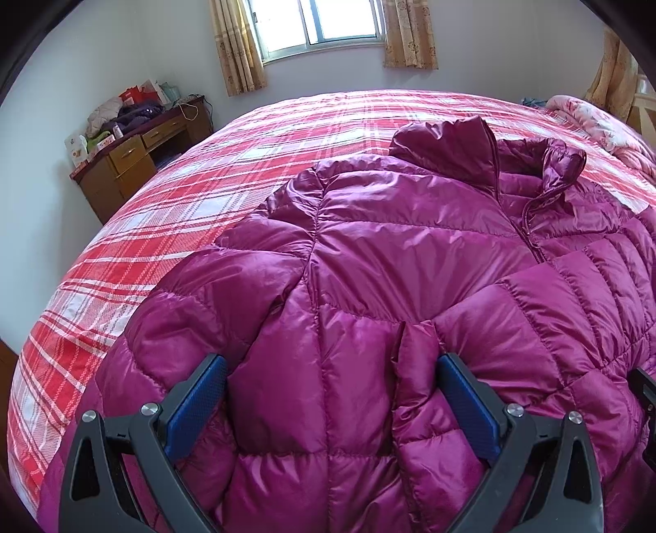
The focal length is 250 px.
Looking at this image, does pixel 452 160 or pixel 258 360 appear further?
pixel 452 160

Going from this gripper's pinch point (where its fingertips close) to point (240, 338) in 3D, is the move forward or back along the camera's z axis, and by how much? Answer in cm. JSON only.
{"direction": "back", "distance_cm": 2.4}

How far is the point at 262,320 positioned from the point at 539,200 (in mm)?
234

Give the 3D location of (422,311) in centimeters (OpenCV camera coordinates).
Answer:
(4.4, 1.4, 11.6)

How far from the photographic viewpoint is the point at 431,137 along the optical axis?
0.645 ft

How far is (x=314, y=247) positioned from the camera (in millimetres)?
137

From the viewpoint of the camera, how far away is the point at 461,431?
0.251ft

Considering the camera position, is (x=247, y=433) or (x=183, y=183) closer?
(x=247, y=433)

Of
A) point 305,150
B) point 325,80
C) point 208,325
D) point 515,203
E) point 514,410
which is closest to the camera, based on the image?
point 514,410

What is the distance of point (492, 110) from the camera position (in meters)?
0.507

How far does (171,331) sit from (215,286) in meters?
0.032

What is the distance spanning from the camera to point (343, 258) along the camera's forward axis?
12.8 cm

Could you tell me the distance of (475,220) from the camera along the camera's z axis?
15.3 cm

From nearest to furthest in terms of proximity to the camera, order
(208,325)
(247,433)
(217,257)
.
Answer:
1. (247,433)
2. (208,325)
3. (217,257)

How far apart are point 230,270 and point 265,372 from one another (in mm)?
55

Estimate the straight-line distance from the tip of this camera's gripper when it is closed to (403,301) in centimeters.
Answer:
4.5

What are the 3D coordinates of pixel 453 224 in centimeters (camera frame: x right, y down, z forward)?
(8.1, -3.8, 14.9)

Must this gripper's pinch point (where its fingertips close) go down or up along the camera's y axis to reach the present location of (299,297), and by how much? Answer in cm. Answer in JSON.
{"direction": "up", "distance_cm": 2.8}

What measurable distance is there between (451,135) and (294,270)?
0.190m

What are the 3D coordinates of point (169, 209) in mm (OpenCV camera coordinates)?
(-234, -107, 304)

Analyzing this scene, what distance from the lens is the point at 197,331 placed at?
0.348 ft

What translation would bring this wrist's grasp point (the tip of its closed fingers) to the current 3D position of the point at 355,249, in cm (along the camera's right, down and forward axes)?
(1.4, -5.2, 0.3)

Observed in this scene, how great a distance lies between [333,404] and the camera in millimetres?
86

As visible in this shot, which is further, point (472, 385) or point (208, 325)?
point (208, 325)

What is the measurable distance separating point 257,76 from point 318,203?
2058mm

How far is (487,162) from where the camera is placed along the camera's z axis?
6.74 inches

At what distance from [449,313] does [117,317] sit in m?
0.272
